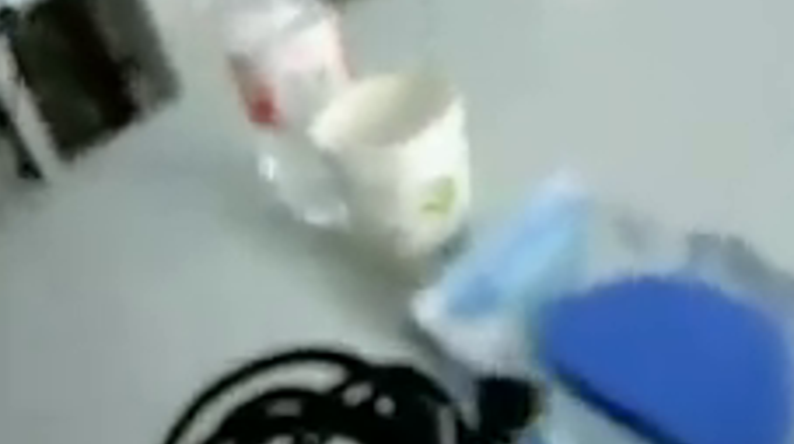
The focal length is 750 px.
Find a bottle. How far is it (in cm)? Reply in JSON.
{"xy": [278, 19], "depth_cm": 34.4}
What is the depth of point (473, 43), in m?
0.564
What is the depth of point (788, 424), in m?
0.234
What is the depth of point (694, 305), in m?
0.286
